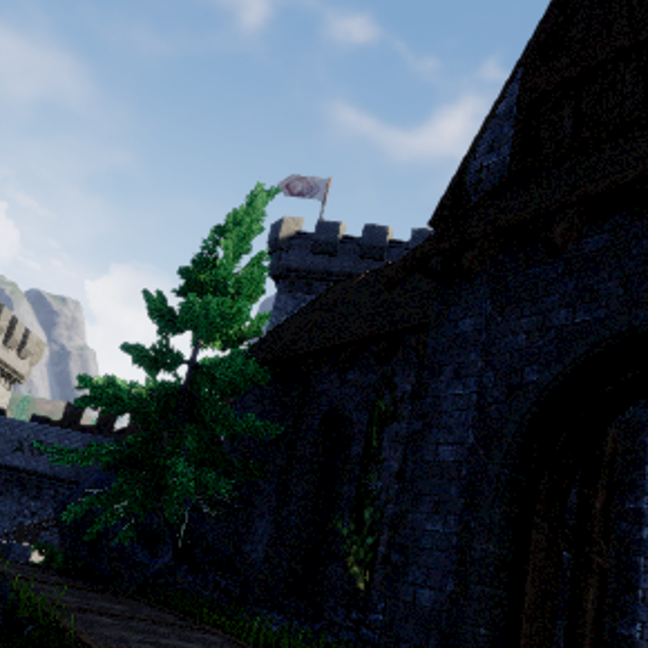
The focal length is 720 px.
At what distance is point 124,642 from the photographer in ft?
26.4

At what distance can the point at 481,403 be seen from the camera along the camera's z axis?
25.3 ft

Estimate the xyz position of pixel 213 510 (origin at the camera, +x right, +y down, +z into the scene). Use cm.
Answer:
(-270, 452, 1716)

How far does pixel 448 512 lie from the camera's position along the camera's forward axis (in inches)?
294

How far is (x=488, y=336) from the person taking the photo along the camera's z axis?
26.2ft

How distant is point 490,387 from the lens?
7.67m

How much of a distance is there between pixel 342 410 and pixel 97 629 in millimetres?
7579

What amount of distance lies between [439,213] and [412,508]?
3.85m

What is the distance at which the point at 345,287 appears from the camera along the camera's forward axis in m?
19.8

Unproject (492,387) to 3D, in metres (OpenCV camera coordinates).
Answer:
(1.76, 0.67, 7.65)

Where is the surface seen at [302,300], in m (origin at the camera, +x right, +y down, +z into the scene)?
(-1.18, -1.22, 37.55)

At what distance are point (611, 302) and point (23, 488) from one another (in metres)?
37.9

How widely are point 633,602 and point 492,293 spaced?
4.11 m

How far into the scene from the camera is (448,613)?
7.05 meters

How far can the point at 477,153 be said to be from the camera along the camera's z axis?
9.28 meters

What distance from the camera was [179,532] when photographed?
15.8 m

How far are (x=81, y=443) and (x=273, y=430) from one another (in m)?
26.2
